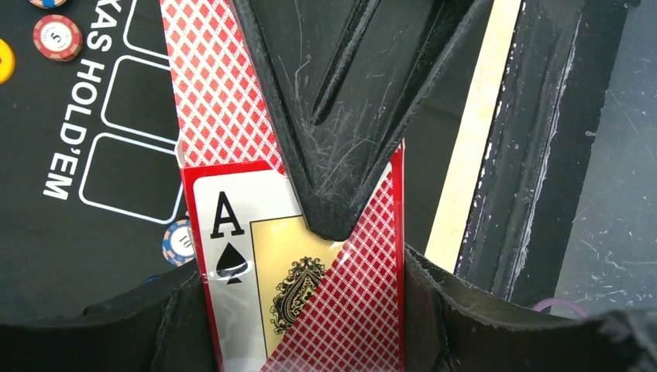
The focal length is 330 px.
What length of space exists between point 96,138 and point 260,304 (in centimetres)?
31.5

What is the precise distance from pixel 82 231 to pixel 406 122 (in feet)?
1.164

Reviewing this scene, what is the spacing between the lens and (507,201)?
1.147 ft

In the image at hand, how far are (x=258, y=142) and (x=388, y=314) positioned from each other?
0.067m

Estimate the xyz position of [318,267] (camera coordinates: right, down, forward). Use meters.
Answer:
(-0.005, 0.024, 0.100)

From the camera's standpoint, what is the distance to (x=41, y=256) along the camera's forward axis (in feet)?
1.040

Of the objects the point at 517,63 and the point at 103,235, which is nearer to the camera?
the point at 103,235

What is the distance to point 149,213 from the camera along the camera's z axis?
0.324 m

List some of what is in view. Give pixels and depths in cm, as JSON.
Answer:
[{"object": "deck", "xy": [256, 256], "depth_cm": 9.7}]

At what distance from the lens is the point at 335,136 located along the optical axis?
0.088 meters

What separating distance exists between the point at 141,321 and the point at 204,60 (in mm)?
65

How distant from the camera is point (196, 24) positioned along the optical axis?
87 millimetres

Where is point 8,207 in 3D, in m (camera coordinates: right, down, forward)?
(-0.310, 0.018, 0.314)

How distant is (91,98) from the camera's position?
0.319 metres

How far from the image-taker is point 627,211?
35.7cm

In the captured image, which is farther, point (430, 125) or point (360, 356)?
point (430, 125)

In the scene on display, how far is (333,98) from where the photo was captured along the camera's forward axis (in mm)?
86

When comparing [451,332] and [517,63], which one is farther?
[517,63]
